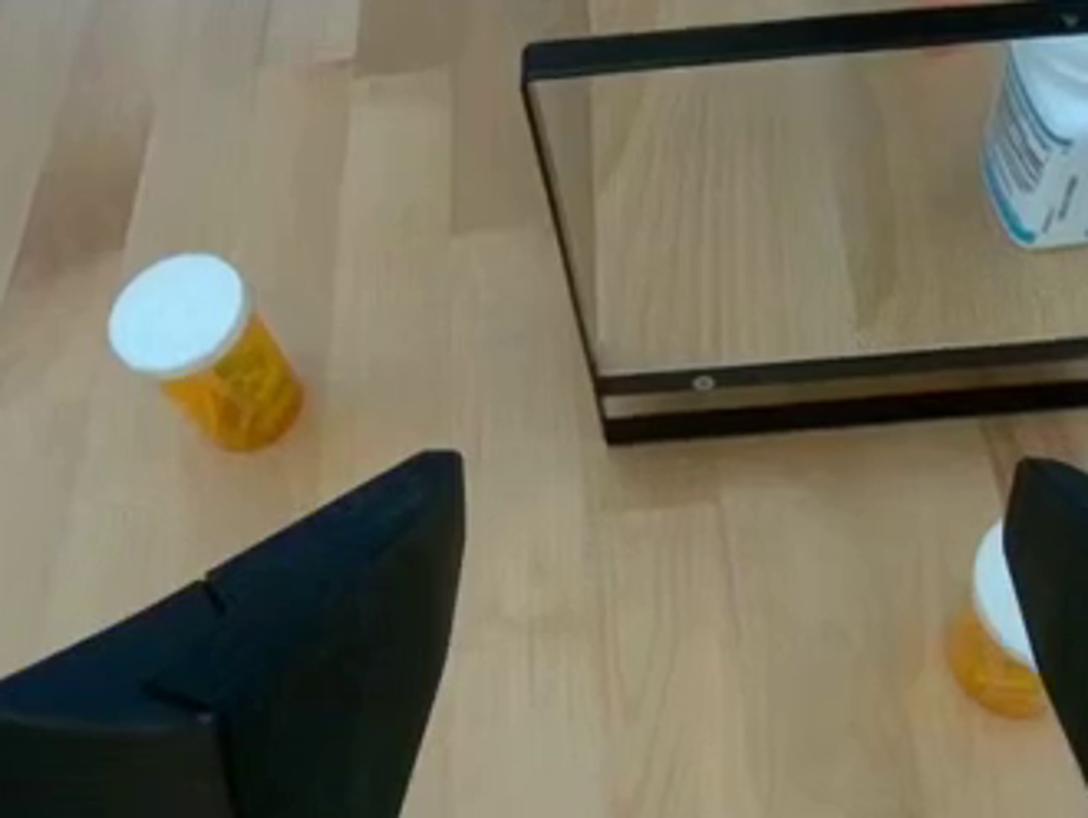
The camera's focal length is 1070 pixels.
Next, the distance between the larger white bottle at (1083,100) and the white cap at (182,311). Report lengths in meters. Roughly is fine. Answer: 0.29 metres
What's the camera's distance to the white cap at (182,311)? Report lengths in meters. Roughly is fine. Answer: 0.35 metres
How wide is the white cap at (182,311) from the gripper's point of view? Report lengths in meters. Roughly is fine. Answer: 0.04 metres
